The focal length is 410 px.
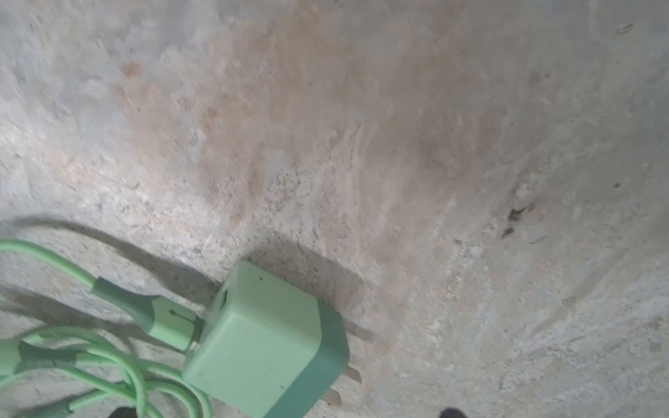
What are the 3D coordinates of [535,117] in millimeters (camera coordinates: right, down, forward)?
(65, -28, 144)

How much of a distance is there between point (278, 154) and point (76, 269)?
76mm

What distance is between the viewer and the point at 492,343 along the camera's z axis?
18.4cm

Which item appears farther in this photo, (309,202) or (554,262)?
(554,262)

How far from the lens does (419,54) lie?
0.129m

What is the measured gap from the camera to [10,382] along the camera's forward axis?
0.155 metres

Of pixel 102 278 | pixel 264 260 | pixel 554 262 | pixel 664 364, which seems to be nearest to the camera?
pixel 102 278

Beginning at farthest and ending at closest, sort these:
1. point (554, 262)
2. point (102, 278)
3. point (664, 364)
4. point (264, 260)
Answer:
1. point (664, 364)
2. point (554, 262)
3. point (264, 260)
4. point (102, 278)

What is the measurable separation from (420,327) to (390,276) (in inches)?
1.10

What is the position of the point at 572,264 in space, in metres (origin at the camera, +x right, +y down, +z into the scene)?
(0.091, 0.020, 0.172)

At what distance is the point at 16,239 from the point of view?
12.5 cm

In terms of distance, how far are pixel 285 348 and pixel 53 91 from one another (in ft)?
0.345

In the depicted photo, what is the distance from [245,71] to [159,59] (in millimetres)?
26

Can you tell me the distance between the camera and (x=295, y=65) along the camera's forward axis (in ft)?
0.408

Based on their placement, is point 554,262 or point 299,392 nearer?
point 299,392

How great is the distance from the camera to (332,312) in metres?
0.156

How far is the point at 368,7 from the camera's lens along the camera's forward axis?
0.121m

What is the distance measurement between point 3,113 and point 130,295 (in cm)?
6.7

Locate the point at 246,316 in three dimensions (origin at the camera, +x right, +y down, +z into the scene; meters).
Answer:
(-0.029, 0.032, 0.128)

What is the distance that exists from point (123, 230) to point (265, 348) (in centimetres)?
6.3

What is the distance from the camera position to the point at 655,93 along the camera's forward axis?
14.8 centimetres

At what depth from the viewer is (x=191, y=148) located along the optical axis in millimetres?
129
